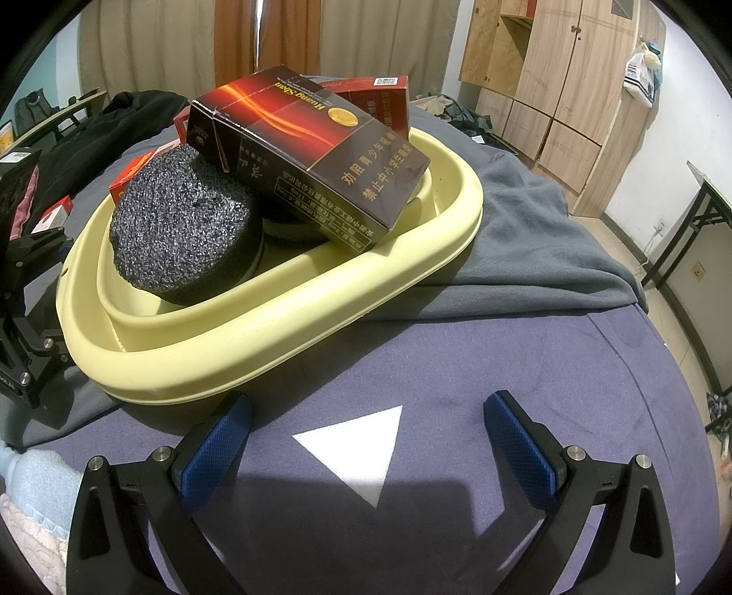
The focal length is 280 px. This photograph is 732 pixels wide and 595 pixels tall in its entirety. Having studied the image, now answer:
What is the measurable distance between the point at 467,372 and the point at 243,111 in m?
0.13

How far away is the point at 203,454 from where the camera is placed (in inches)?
2.52

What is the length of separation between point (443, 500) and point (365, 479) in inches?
1.10

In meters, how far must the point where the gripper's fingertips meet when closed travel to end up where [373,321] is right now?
0.03

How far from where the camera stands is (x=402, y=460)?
89 millimetres

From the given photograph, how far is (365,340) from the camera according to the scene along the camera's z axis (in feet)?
0.41

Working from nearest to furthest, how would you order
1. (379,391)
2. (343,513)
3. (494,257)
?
(343,513) < (379,391) < (494,257)

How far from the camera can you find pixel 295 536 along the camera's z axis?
0.07m

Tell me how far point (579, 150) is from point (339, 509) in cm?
172.5

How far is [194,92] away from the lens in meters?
0.73

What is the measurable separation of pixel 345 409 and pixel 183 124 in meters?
0.24

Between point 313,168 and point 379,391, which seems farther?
point 379,391

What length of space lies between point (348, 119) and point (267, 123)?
3.4 cm

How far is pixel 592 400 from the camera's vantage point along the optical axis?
0.10 m

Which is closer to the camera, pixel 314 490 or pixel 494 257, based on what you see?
pixel 314 490

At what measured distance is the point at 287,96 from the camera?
8.3cm

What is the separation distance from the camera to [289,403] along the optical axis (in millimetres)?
104

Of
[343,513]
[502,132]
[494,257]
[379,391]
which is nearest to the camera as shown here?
[343,513]

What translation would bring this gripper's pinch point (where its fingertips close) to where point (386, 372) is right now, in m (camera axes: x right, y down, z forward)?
(0.009, -0.010, -0.015)

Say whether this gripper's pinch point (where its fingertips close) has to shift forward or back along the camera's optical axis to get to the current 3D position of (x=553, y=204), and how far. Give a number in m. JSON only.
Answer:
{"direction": "forward", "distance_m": 0.056}

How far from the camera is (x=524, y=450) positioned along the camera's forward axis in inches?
2.73

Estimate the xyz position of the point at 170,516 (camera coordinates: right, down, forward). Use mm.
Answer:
(-44, 47, 41)

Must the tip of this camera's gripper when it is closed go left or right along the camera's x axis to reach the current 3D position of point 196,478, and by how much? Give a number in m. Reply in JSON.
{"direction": "left", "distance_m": 0.046}

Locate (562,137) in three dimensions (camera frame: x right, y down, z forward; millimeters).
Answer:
(1087, -932, 1068)

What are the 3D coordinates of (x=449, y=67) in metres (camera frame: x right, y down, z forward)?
(0.583, -1.628, 1.368)

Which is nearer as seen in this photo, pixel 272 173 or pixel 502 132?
pixel 272 173

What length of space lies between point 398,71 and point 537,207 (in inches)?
70.41
